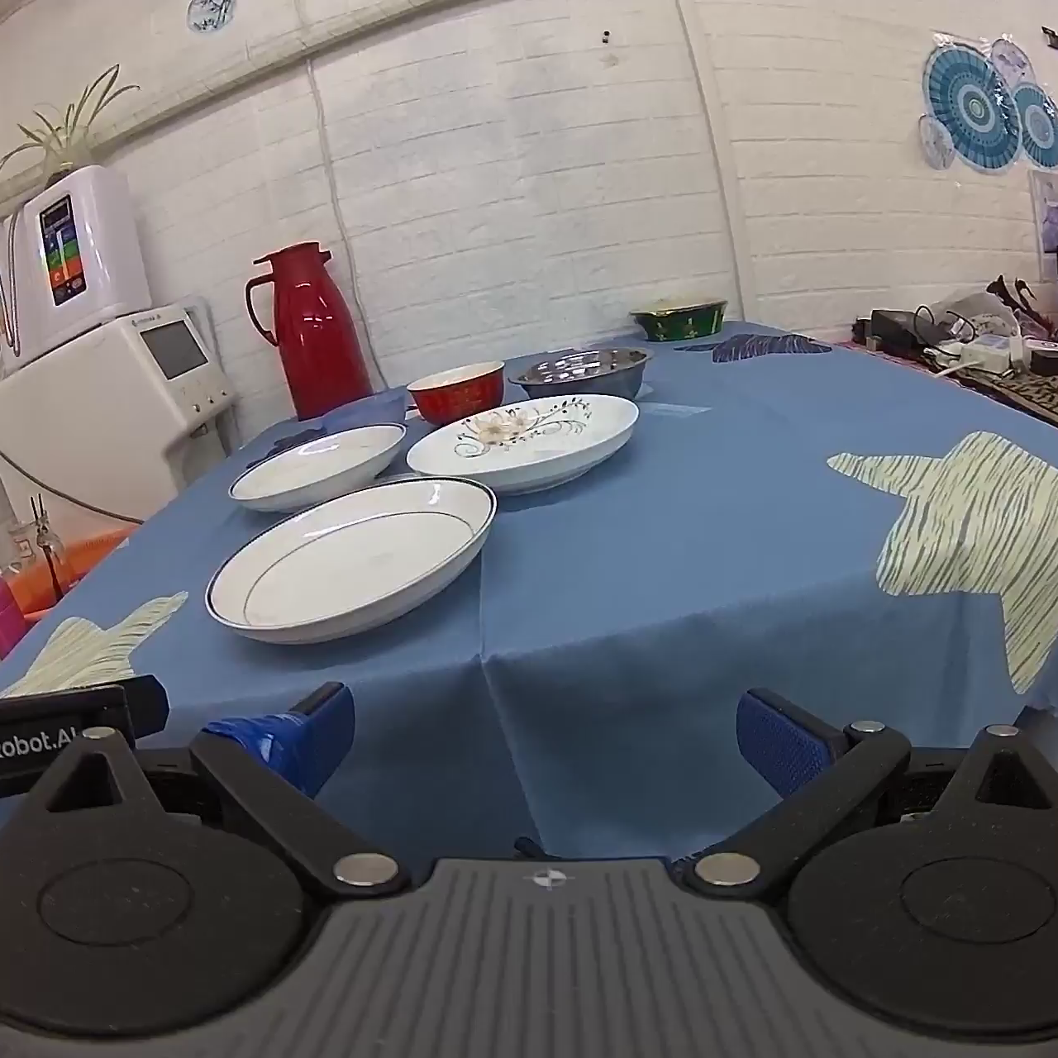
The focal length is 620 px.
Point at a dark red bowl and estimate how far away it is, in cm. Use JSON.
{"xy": [458, 393], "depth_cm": 60.2}
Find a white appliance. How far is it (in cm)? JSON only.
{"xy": [113, 419], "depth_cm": 79.2}
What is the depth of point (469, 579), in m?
0.325
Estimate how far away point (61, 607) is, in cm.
43.2
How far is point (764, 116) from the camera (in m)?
0.899
